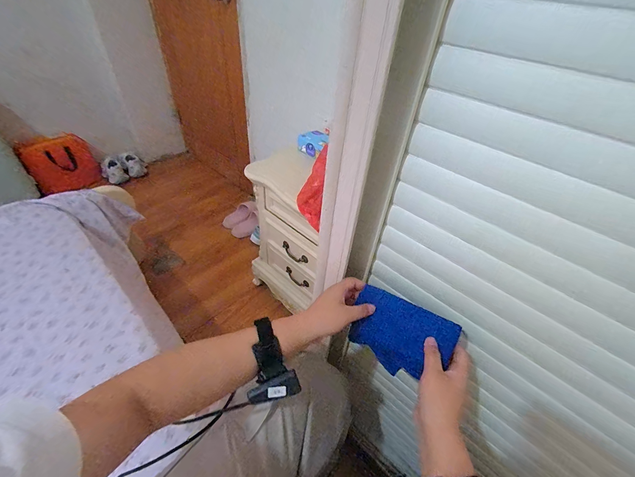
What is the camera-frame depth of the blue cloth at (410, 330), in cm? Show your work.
Edge pixels: (354, 302), (454, 348)
Real size across the view ≈ 17.7 cm
Size in pixels = √((454 − 354)² + (348 − 302)²) = 110 px
Focal length ≈ 290 px
Depth = focal length × real size ÷ size in pixels = 290 × 17.7 ÷ 110 = 46.7 cm
